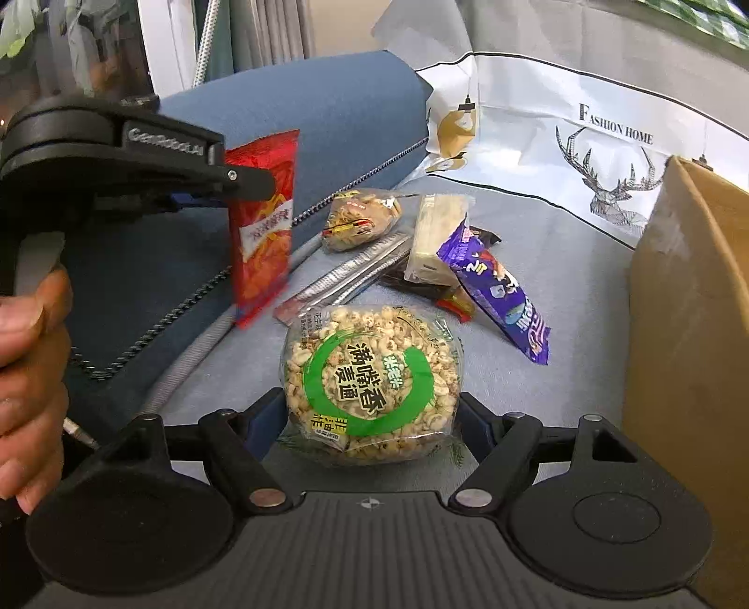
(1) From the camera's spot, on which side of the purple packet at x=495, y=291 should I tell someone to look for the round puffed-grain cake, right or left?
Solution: left
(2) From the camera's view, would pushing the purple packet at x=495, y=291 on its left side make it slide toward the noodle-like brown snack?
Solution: no
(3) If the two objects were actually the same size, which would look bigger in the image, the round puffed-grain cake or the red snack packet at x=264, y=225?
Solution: the round puffed-grain cake
